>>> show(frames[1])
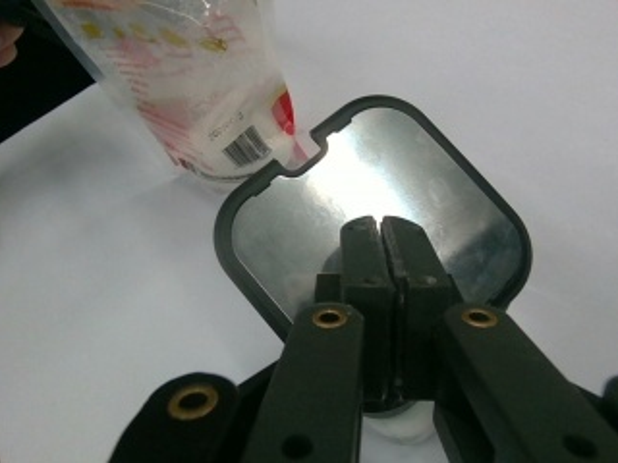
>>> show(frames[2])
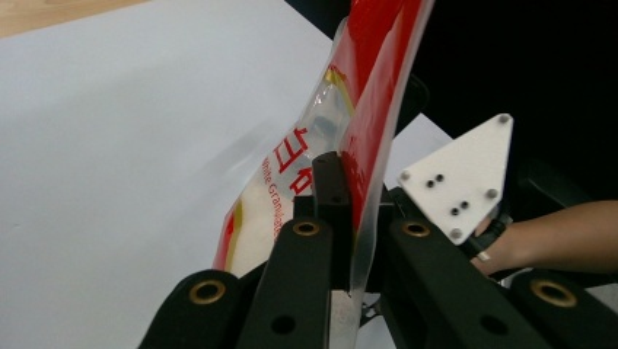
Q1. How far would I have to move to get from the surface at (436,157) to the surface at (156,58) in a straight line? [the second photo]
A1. Around 33.2 centimetres

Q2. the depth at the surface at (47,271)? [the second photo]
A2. Around 22.0 centimetres

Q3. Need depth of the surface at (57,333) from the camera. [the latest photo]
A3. Around 20.6 centimetres

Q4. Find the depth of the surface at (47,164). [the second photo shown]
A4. Around 25.5 centimetres

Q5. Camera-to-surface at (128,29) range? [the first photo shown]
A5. Around 21.6 centimetres

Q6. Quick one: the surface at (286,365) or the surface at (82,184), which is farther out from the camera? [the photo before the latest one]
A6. The surface at (82,184)

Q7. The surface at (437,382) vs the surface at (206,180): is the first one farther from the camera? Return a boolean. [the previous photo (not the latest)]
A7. False

